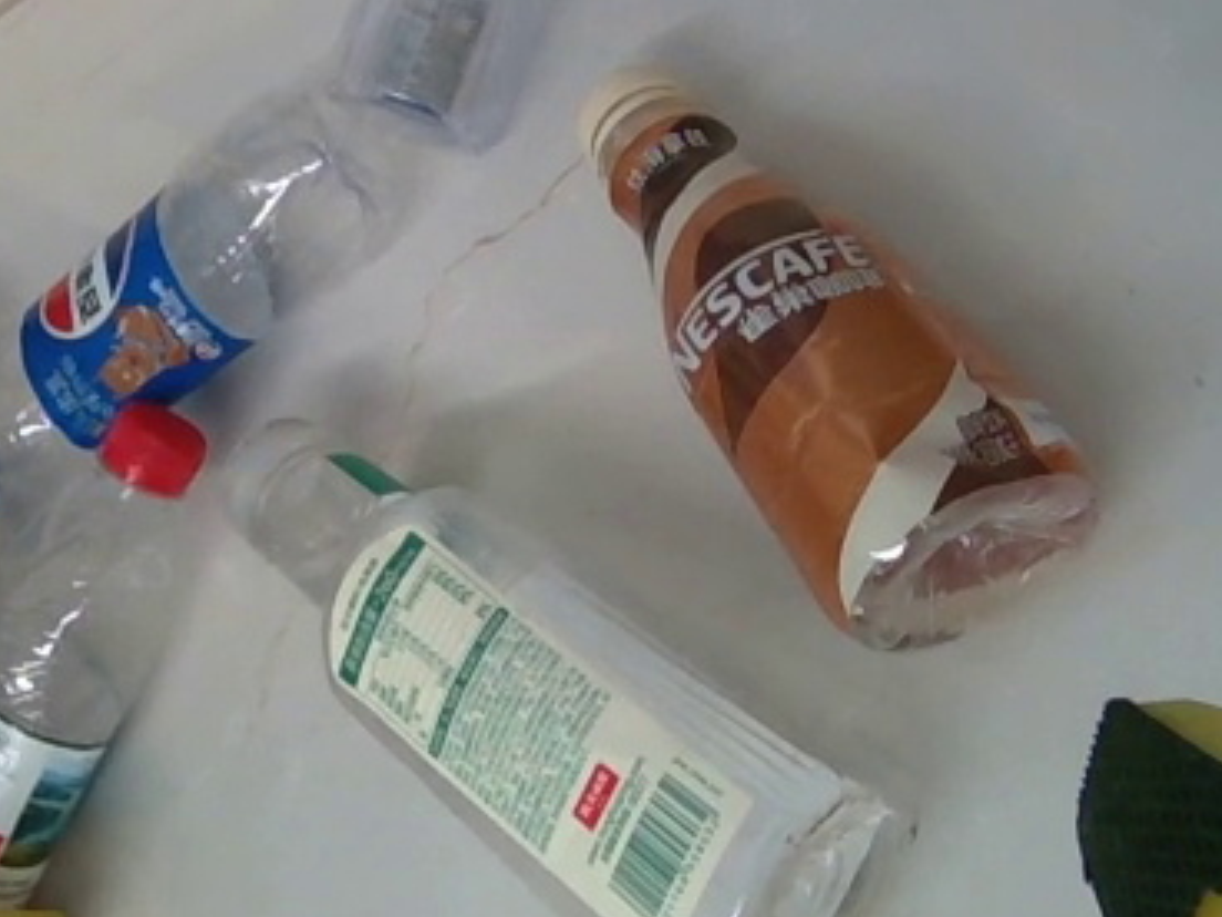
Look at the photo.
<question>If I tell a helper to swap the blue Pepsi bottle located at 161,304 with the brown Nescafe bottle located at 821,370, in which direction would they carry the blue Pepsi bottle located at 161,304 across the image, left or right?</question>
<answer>Right.</answer>
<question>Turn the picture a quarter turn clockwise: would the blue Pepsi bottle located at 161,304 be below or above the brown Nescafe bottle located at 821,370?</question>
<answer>Above.</answer>
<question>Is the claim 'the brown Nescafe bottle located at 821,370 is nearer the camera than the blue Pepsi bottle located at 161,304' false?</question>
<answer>No.</answer>
